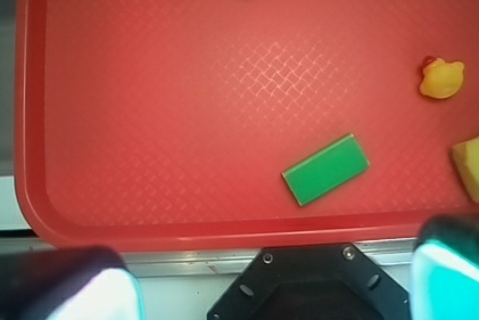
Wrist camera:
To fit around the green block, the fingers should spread 3.0 cm.
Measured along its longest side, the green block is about 6.3 cm.
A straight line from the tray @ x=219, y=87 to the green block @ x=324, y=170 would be 10.5 cm long.
